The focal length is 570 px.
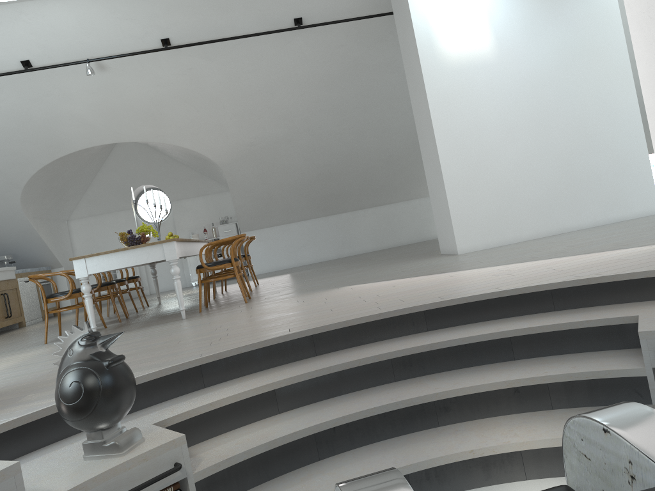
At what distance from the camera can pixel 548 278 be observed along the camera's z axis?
365 cm

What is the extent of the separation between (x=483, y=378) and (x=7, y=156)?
8.54 m

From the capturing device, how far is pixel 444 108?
6866 millimetres

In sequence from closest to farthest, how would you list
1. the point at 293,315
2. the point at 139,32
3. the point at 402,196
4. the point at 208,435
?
the point at 208,435 < the point at 293,315 < the point at 139,32 < the point at 402,196

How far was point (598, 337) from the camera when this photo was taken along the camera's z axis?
10.00 feet

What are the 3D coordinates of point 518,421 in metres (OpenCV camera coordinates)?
(0.93, 0.94, 2.76)

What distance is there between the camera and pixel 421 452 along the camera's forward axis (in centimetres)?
262

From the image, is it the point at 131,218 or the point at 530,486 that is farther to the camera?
the point at 131,218

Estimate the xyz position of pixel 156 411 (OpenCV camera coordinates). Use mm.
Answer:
(-882, 943, 2922)

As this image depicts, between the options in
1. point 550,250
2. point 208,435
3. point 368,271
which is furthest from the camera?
point 368,271

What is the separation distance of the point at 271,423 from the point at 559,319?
5.55ft

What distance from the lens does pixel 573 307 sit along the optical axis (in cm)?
341

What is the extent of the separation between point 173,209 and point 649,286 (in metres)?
10.4

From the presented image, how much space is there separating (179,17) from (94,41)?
1.21 metres

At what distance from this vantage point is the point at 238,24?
7986mm

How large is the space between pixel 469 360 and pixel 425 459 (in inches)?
32.9

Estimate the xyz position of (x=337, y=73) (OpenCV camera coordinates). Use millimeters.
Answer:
(158, -2462, 9021)

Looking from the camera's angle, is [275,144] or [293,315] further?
[275,144]

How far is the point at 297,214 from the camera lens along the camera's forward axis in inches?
455

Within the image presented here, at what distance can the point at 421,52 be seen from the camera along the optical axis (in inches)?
270

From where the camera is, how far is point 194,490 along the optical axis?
7.97ft

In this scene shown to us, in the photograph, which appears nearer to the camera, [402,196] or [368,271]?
[368,271]

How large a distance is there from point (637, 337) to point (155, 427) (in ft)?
8.09
